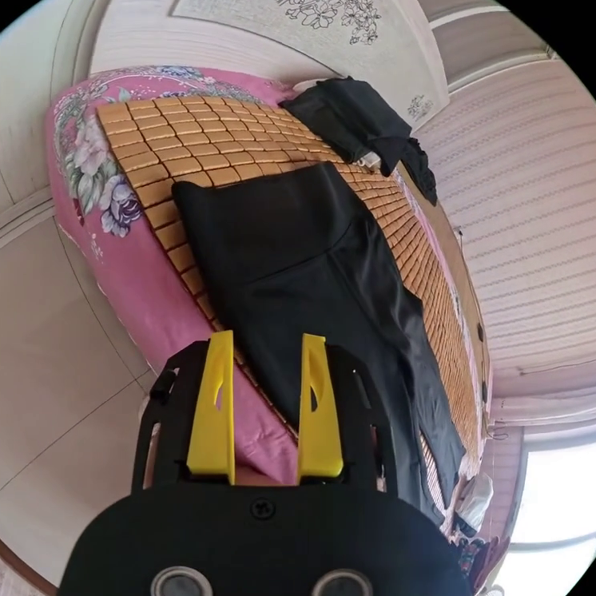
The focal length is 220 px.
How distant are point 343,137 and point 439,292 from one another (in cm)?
55.4

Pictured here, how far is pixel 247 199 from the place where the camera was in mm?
252

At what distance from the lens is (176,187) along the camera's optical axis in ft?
0.619

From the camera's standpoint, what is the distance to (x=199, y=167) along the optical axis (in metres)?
0.223

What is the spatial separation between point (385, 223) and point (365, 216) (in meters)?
0.146

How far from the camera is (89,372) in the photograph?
1.421ft

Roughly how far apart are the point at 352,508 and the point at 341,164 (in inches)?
22.42

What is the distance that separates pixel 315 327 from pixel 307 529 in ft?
0.742

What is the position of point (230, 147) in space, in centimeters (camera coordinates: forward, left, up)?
(26.6, 8.5, 21.0)

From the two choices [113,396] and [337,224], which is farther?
[113,396]

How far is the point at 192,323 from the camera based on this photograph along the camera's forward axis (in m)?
0.187

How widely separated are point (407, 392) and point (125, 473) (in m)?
0.780

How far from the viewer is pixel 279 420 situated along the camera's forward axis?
0.682 feet

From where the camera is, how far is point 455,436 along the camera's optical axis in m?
0.588

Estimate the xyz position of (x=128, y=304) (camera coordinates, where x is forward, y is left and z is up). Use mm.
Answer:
(190, 173, -1)

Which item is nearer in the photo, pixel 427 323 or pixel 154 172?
pixel 154 172

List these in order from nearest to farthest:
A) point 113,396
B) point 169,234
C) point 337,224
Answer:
point 169,234, point 337,224, point 113,396

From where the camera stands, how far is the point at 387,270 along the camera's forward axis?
16.59 inches

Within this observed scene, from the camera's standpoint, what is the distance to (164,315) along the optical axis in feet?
0.606

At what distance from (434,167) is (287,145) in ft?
5.798

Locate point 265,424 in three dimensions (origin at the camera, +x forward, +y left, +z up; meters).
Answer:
(0.205, 0.031, -0.130)

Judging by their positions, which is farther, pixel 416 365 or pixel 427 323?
pixel 427 323

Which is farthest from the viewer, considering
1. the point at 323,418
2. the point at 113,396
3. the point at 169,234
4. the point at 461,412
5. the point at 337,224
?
the point at 461,412
